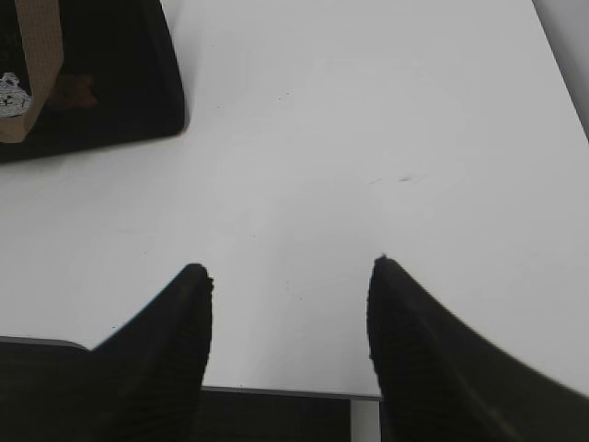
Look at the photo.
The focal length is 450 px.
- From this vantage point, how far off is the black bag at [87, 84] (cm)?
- Approximately 34.7 centimeters
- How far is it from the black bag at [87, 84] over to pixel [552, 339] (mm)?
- Approximately 387 millimeters
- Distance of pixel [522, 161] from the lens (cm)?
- Approximately 39.7 centimeters
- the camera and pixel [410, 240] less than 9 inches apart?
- No
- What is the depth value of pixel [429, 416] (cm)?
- Approximately 7.9 centimeters
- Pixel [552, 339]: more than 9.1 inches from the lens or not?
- Yes
